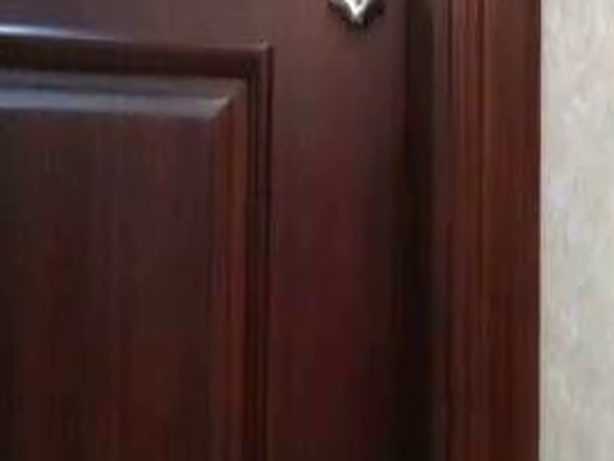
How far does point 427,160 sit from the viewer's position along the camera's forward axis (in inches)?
21.93

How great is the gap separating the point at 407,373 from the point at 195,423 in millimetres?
174

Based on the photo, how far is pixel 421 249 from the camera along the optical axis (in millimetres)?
567

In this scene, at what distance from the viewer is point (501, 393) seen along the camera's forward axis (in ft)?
1.647

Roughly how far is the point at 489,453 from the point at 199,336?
0.802ft

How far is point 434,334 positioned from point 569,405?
10.7cm

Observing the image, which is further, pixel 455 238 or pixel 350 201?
pixel 350 201

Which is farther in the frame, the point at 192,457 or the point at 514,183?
the point at 192,457

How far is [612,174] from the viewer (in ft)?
1.750

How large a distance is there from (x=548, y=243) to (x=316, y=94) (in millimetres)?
214

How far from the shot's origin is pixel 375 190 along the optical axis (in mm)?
622

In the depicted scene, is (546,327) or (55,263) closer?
(546,327)

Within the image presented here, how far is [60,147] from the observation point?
2.011 ft

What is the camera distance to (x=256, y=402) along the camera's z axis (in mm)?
611

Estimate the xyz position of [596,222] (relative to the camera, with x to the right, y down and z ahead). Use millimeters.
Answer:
(217, -5, 531)

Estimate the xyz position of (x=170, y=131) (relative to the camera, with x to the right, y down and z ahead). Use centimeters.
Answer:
(-10.7, -5.9, 61.8)

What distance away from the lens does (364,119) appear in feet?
2.047

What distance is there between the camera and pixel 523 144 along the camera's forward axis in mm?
510

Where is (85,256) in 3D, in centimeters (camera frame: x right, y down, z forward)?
(-17.1, 1.6, 60.9)

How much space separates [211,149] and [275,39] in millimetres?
86

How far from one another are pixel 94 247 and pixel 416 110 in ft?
0.879
